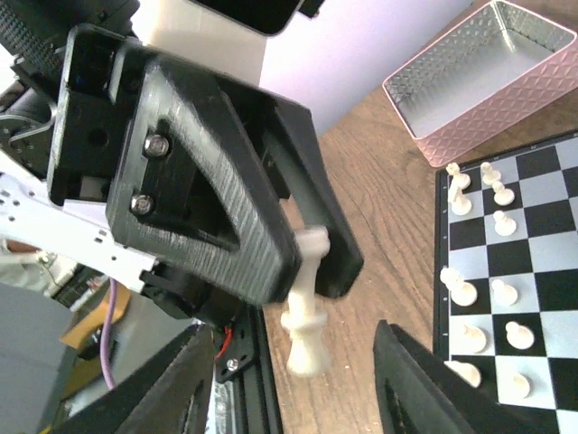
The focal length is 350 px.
| the small cream pawn at (502, 194) fingertip range | 29.6 cm |
| end effector lateral offset to the board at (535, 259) | Right 19.0 cm |
| axial distance tip to the board | 16.3 cm |
